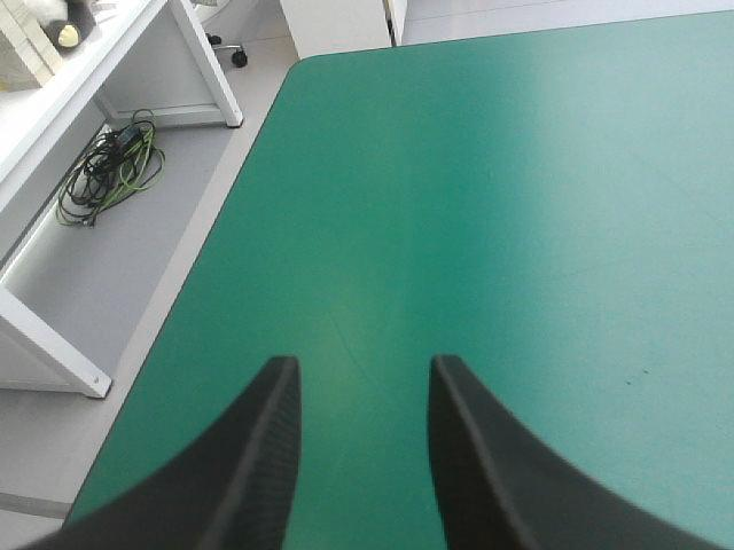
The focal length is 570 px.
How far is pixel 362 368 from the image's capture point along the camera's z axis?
40.0 centimetres

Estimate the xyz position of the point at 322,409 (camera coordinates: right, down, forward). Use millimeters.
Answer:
(-27, 111, 387)

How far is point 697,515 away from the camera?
29.7 cm

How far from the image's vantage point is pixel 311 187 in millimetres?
539

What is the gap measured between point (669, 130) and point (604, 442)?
0.909ft

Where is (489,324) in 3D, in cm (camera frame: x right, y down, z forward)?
(8.9, 5.5, 39.8)

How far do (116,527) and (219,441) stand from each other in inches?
0.86

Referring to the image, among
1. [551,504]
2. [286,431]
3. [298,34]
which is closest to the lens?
[551,504]

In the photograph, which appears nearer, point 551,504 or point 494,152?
point 551,504

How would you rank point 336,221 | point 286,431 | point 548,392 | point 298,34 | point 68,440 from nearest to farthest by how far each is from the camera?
point 286,431, point 548,392, point 336,221, point 68,440, point 298,34

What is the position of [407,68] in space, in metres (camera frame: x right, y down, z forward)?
(0.050, -0.198, 0.629)

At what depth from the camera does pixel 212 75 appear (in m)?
1.870

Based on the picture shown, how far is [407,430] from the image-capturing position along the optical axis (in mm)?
363

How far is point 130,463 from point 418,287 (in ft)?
0.785

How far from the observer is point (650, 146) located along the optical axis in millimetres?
466

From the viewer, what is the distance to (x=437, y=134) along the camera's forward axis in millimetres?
543

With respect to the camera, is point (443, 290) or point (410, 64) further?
point (410, 64)

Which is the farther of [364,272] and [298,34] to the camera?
[298,34]

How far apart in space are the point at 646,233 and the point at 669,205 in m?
0.032

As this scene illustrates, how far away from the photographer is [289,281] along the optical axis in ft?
1.539

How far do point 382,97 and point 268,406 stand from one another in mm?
545

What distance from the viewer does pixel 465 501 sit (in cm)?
8.7

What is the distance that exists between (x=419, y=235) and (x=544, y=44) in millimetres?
276
